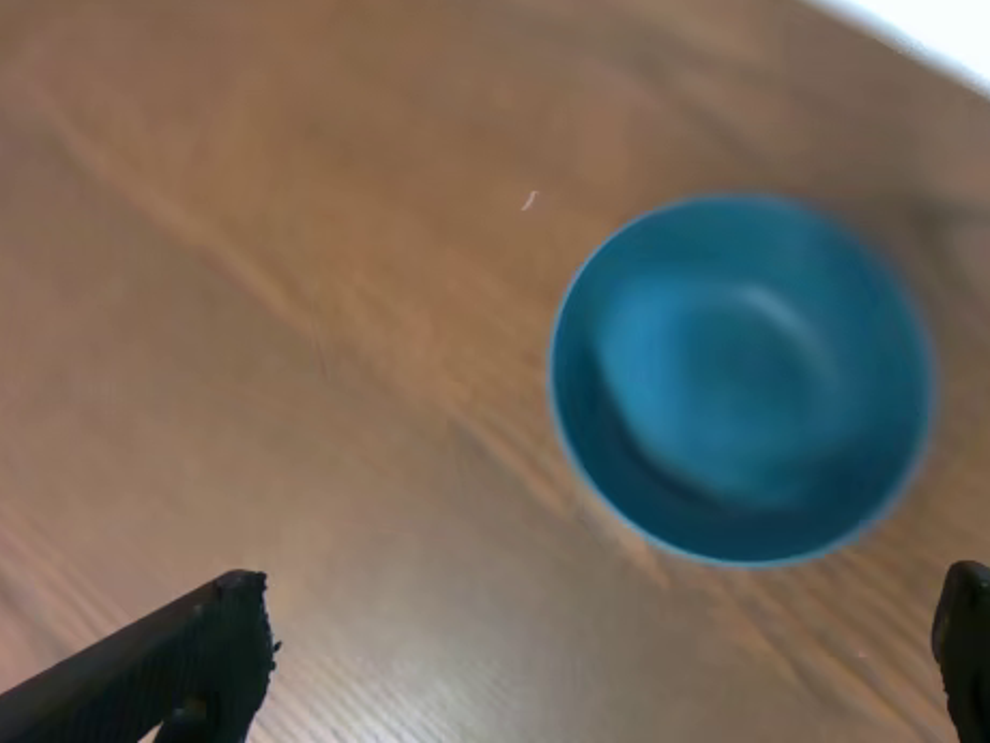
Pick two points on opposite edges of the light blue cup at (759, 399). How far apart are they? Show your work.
True size ≈ 17.2 cm
Edge pixels: (613, 239), (870, 521)
Apparent size = √((870 - 613)² + (521 - 239)²) = 382 px
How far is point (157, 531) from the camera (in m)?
0.348
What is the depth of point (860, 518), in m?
0.297
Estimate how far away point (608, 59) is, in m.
0.428
